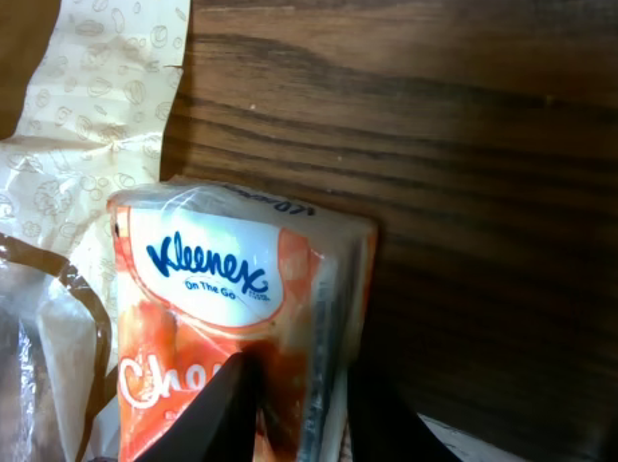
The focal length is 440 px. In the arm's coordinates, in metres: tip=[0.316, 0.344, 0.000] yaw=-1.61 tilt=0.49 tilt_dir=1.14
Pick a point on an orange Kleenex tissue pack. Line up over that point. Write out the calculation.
Orange Kleenex tissue pack: at (244, 261)
Where the gripper would land: (306, 378)
Error right in the image: about -0.005 m
Error up in the image: about 0.031 m
Image right, in the arm's axes = (cos(yaw), sin(yaw)) = (cos(-1.61), sin(-1.61)) = (-0.039, -0.999)
Image up, in the arm's axes = (-sin(yaw), cos(yaw)) = (0.999, -0.039)
Move = error right * image right + error up * image up = -0.005 * (-0.039, -0.999) + 0.031 * (0.999, -0.039) = (0.031, 0.004) m
New position = tip + move = (0.316, 0.344) + (0.031, 0.004) = (0.347, 0.348) m
Length of the move = sqrt(0.031^2 + 0.004^2) = 0.031 m
Lined up already (within 0.02 m)? 0.031 >= 0.02, so no
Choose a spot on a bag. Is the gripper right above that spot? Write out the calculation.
Bag: at (32, 72)
Where the gripper would land: (306, 378)
Error right in the image: about -0.079 m
Error up in the image: about 0.066 m
Image right, in the arm's axes = (cos(yaw), sin(yaw)) = (cos(-1.61), sin(-1.61)) = (-0.039, -0.999)
Image up, in the arm's axes = (-sin(yaw), cos(yaw)) = (0.999, -0.039)
Move = error right * image right + error up * image up = -0.079 * (-0.039, -0.999) + 0.066 * (0.999, -0.039) = (0.069, 0.076) m
New position = tip + move = (0.316, 0.344) + (0.069, 0.076) = (0.385, 0.420) m
Length of the move = sqrt(0.069^2 + 0.076^2) = 0.103 m
Lined up (within 0.02 m)? 0.103 >= 0.02, so no
